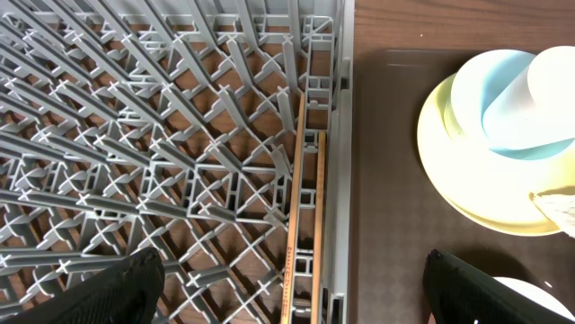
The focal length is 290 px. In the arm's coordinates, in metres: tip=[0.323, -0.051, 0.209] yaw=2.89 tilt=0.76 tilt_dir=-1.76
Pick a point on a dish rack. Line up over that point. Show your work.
Dish rack: pixel (153, 88)
Going straight down, the gripper lands at: (299, 258)
Error right in the image ≈ -0.181 m
Error up in the image ≈ 0.196 m
Image right, in the arm's axes = (cos(yaw), sin(yaw)) = (cos(2.89), sin(2.89)) = (-0.969, 0.249)
Image up, in the arm's axes = (-sin(yaw), cos(yaw)) = (-0.249, -0.969)
Move = error right · image right + error up · image up = -0.181 · (-0.969, 0.249) + 0.196 · (-0.249, -0.969) = (0.127, -0.235) m
New position = tip + move = (0.323, -0.051) + (0.127, -0.235) = (0.450, -0.286) m
Distance to move = √(0.127² + (-0.235)²) = 0.267 m
Lined up before the move (within 0.02 m)? 0.267 ≥ 0.02, so no
